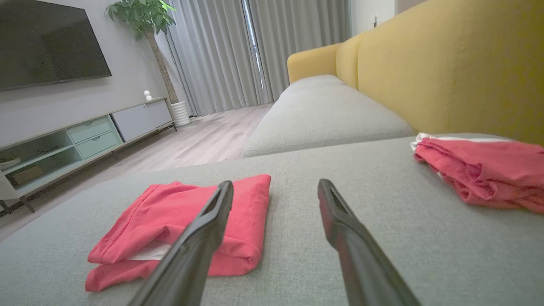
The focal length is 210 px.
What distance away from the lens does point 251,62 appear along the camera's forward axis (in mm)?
3468

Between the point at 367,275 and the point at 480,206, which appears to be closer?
the point at 367,275

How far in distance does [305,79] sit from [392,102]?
167.8 cm

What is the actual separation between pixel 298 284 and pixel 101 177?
2.214 metres

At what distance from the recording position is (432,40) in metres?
0.519

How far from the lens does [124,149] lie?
2.616 m

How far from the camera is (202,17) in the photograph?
3.281m

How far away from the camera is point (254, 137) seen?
0.747 meters

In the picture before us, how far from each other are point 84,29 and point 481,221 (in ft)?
10.789

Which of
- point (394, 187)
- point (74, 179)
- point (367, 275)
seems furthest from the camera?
point (74, 179)

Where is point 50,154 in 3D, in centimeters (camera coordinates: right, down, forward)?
(-173.1, -11.6, 155.9)

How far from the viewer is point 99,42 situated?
2.349 m

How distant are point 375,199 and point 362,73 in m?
1.319

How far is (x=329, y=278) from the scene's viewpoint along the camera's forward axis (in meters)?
0.191

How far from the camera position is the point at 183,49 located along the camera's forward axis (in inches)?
139.40

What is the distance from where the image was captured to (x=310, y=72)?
2575 millimetres

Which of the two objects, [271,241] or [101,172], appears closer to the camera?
[271,241]

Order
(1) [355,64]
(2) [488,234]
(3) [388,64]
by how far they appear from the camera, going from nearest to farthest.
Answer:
(2) [488,234] → (3) [388,64] → (1) [355,64]

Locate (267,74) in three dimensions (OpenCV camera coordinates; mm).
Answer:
(-88, -1600, 3505)

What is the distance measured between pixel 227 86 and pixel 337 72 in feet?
6.825

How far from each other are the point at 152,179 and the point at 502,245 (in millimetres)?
585

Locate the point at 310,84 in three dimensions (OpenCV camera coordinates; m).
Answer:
(0.335, -0.744, 1.816)

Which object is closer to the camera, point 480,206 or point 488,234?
point 488,234
